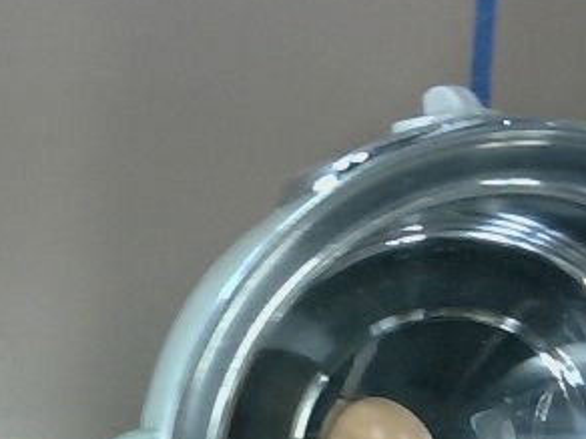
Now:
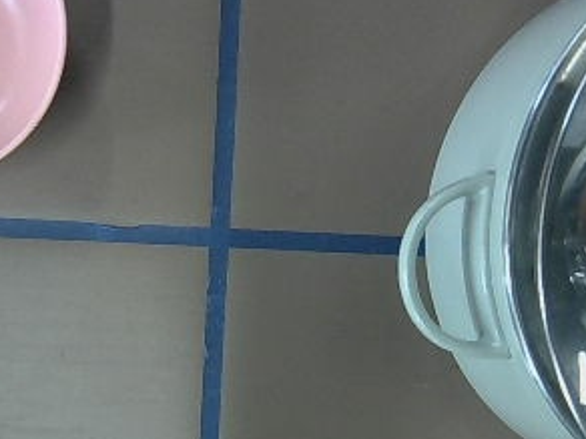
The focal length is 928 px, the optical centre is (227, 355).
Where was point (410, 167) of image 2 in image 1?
[138, 378]
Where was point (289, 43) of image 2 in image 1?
out of view
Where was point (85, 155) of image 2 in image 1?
out of view
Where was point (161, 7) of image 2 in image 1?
out of view
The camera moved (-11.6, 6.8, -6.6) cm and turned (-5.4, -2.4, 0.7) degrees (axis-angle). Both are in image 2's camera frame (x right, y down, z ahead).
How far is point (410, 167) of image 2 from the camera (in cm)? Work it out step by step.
Same point in image 1: (138, 378)
Lens distortion: small
Corrected for the turn = (138, 378) rotated by (5.4, 2.4, -0.7) degrees = (177, 291)
Parallax in x = 177 - 410 = -233 px
Pixels from centre = 177 - 227 = -50 px
Depth = (focal length × move right - pixels from centre × move ahead) / parallax = (928 × (-11.6) - (-50) × (-6.6)) / (-233) = (-10764.8 - 330) / (-233) = -11094.8 / (-233) = 47.6 cm
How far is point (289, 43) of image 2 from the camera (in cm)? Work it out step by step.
Same point in image 1: out of view, so can't triangulate
Estimated depth ≈ 46.6 cm
